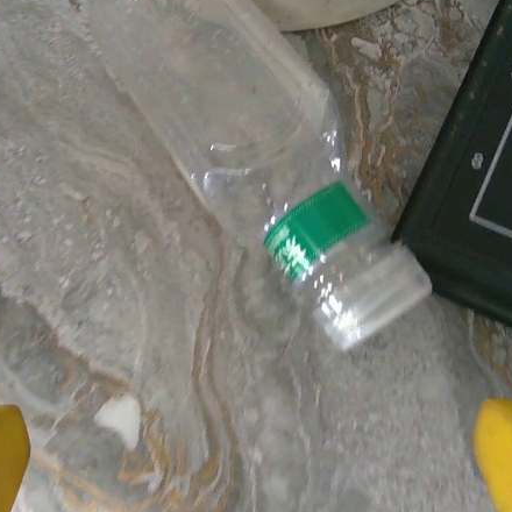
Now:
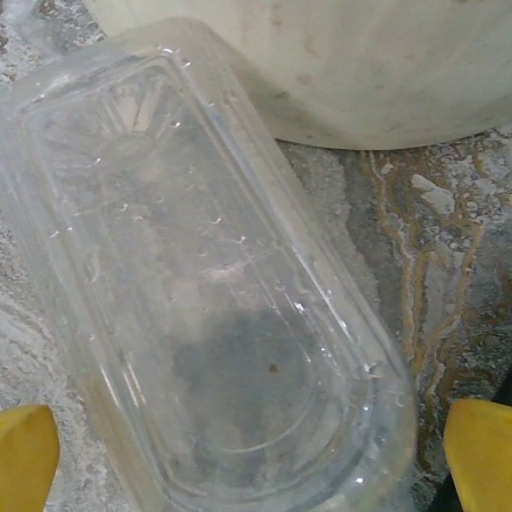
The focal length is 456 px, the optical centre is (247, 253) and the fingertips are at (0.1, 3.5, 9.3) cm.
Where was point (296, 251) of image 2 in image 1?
[268, 48]
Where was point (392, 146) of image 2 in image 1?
[334, 20]
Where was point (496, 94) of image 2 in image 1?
out of view
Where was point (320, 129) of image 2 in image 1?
[283, 13]
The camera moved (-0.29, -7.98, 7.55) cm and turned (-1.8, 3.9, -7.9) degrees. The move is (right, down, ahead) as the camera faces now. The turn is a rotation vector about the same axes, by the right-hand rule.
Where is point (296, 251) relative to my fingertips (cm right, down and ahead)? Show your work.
In image 1: (268, 48)
Lens distortion: small
With the camera's turn undone = (268, 48) rotated by (1.8, -3.9, 7.9) degrees = (266, 34)
Disparity in y = 34 − 251 = -217 px
Pixels from centre = 34 − 253 = -219 px
Depth = (focal length × move down − pixels from centre × move ahead) ÷ disparity = (456 × (-7.98) − (-219) × 7.55) ÷ (-217) = (-3638.88 − (-1653.45)) ÷ (-217) = -1985.43 ÷ (-217) = 9.1 cm
Right of the camera = (x − centre x) × depth ÷ focal length = (296 − 247) × 9.1 ÷ 456 = 1.0 cm
Down from the camera = (y − centre y) × depth ÷ focal length = (251 − 253) × 9.1 ÷ 456 = 0.0 cm
Offset = (right, down, depth) − fingertips = (1.0, 0.0, 9.1) − (0.1, 3.5, 9.3) = (0.9, -3.5, -0.2) cm
Between the fingers? no
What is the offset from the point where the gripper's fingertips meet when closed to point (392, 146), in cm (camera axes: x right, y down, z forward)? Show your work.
In image 1: (334, 20)
Lens distortion: small
With the camera's turn undone = (334, 20) rotated by (1.8, -3.9, 7.9) degrees = (336, 17)
Disparity in y = 17 − 146 = -129 px
Pixels from centre = 17 − 253 = -236 px
Depth = (focal length × move down − pixels from centre × move ahead) ÷ disparity = (456 × (-7.98) − (-236) × 7.55) ÷ (-129) = (-3638.88 − (-1781.8)) ÷ (-129) = -1857.08 ÷ (-129) = 14.4 cm
Right of the camera = (x − centre x) × depth ÷ focal length = (392 − 247) × 14.4 ÷ 456 = 4.6 cm
Down from the camera = (y − centre y) × depth ÷ focal length = (146 − 253) × 14.4 ÷ 456 = -3.4 cm
Offset = (right, down, depth) − fingertips = (4.6, -3.4, 14.4) − (0.1, 3.5, 9.3) = (4.5, -6.9, 5.1) cm
Between the fingers? no
